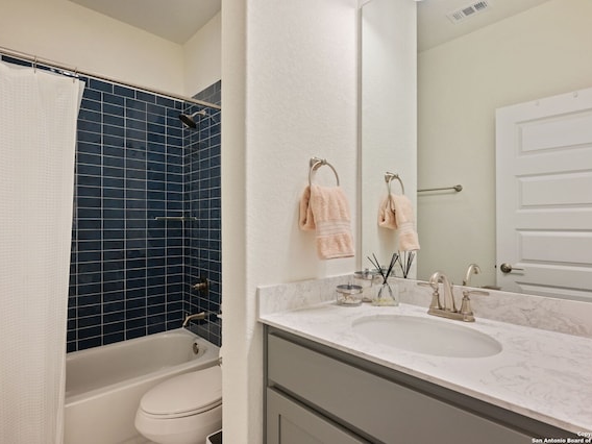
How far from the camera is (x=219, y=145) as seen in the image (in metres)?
2.13

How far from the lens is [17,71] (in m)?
1.34

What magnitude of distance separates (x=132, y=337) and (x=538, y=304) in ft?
7.75

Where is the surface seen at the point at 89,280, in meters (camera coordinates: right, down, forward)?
(-1.37, 0.39, 2.06)

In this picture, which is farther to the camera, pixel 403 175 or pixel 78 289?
pixel 78 289

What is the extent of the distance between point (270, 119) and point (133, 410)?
5.40 ft

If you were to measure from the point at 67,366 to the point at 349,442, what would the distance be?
6.36ft

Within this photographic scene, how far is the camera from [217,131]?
2.15 metres

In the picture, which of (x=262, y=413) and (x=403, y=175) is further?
(x=403, y=175)

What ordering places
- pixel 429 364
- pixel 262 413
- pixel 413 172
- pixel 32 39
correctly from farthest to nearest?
1. pixel 32 39
2. pixel 413 172
3. pixel 262 413
4. pixel 429 364

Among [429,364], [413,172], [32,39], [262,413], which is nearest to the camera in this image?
[429,364]

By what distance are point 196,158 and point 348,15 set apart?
1.46 meters

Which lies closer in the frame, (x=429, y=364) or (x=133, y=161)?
(x=429, y=364)

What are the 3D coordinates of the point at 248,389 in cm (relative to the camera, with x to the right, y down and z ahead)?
(-16, 55, 104)

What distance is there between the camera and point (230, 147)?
3.60 feet

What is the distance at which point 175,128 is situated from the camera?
97.1 inches

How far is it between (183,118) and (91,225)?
96cm

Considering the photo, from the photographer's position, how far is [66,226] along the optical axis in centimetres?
140

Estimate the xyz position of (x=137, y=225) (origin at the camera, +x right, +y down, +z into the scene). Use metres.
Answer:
(-1.16, 0.03, 2.28)

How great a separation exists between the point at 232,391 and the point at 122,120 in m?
1.98

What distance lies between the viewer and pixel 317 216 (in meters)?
1.15

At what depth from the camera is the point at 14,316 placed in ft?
4.12

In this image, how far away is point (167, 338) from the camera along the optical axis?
7.65 feet
